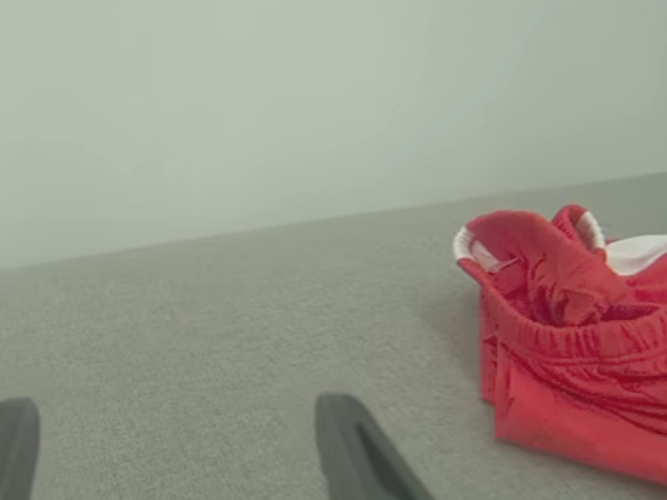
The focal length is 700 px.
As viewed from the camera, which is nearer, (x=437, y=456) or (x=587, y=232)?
(x=437, y=456)

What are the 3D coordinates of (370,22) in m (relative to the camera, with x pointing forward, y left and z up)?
(0.659, -0.028, 0.192)

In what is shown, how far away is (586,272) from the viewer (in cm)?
31.9

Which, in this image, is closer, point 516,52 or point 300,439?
point 300,439

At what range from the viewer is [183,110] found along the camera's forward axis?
615 millimetres

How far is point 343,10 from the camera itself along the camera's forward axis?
2.113 ft

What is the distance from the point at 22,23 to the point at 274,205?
27.2 centimetres

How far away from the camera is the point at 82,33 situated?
1.815 feet

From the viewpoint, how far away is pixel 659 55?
794 mm

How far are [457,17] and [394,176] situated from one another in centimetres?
14.7

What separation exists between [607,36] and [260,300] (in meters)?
0.519

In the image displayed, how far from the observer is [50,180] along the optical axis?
58.3 cm

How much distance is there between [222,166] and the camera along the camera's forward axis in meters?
0.650

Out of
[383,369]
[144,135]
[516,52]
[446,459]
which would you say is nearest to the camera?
[446,459]

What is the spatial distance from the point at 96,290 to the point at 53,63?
0.243 m

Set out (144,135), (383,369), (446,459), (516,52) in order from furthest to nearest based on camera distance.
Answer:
(516,52) → (144,135) → (383,369) → (446,459)

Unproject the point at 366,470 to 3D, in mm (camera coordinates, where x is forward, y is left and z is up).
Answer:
(89, -4, -28)

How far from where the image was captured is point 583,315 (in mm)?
310

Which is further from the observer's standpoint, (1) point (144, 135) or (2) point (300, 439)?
(1) point (144, 135)

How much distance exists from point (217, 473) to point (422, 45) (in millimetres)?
512

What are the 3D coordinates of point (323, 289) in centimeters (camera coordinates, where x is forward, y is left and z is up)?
(42.1, 0.6, -2.4)

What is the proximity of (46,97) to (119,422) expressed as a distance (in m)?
0.360

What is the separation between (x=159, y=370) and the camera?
0.329 meters
